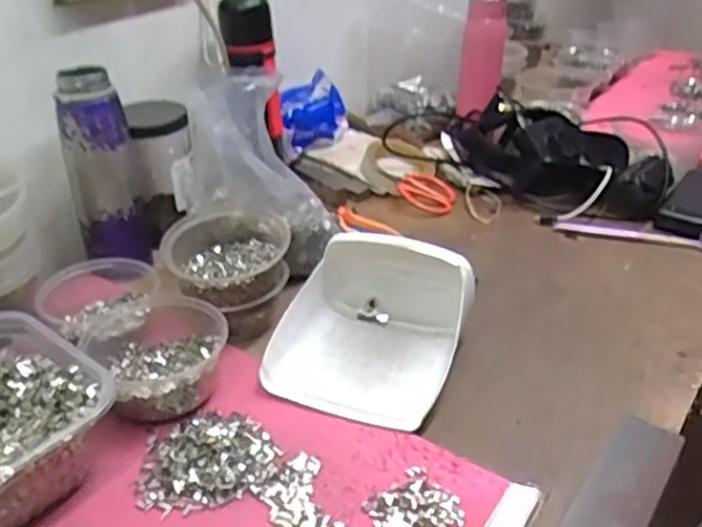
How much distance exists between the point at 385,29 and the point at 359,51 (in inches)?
2.32

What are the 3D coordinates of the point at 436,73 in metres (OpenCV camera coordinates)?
(0.134, -0.299, 1.090)

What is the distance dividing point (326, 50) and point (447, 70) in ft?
0.649

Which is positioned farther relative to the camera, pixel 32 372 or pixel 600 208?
pixel 600 208

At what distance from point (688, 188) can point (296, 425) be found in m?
0.646

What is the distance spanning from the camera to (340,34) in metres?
1.085

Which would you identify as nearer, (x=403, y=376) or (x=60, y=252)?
(x=403, y=376)

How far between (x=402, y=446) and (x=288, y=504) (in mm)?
99

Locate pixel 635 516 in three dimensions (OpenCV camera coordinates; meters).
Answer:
(0.195, 0.173, 0.475)

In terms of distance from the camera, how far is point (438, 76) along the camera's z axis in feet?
3.581

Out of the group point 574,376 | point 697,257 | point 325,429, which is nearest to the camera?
point 325,429

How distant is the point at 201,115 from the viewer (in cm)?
64.5

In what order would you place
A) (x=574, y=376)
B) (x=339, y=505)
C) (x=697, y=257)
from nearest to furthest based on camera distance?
(x=339, y=505) < (x=574, y=376) < (x=697, y=257)

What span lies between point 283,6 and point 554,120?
45.2 cm

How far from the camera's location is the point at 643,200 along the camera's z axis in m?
0.834

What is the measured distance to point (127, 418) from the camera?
55.0 cm

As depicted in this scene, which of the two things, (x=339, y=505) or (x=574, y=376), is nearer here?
(x=339, y=505)

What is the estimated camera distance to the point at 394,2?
1.038m

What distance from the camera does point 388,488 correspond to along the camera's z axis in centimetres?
49.3

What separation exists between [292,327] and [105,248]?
10.13 inches

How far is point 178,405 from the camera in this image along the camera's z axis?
0.545 metres

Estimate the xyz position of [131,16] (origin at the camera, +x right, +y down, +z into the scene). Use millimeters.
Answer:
(-242, -272, 765)

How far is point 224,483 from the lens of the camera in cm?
49.5
